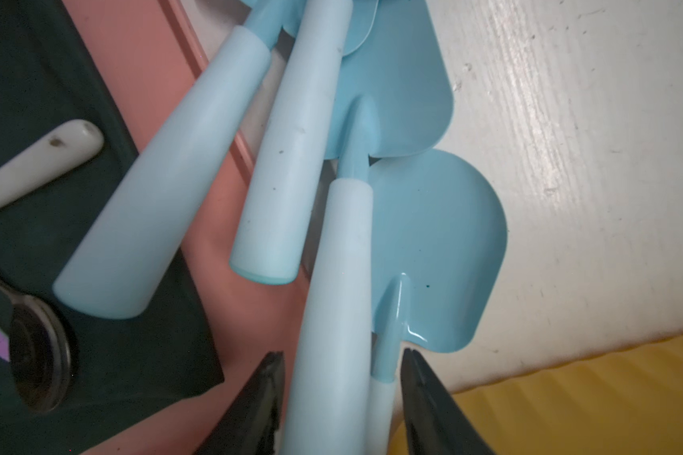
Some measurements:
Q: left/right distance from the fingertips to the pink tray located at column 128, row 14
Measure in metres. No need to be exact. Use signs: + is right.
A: -0.10
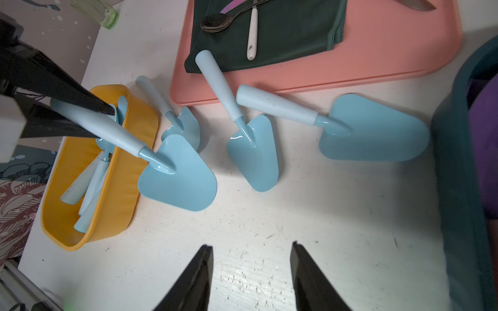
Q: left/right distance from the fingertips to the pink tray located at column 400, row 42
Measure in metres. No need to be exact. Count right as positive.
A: 0.17
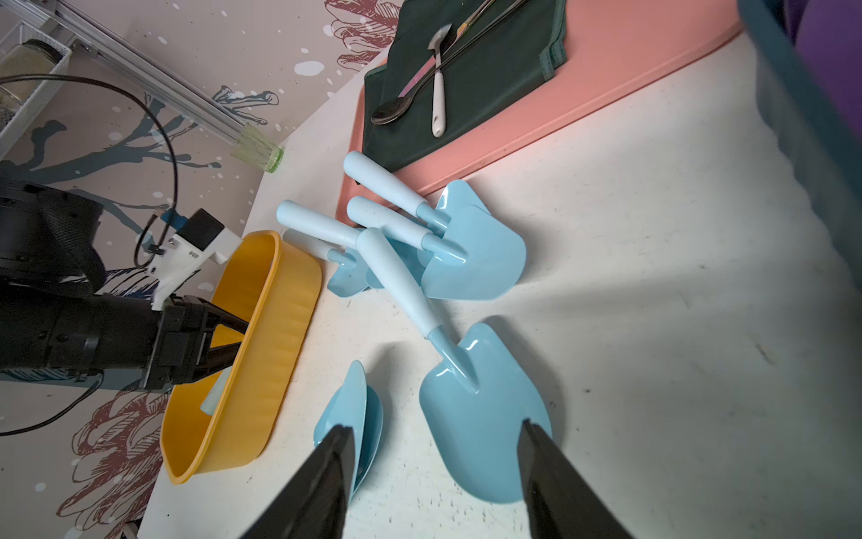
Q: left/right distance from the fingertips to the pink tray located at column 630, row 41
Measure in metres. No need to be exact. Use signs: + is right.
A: 0.14
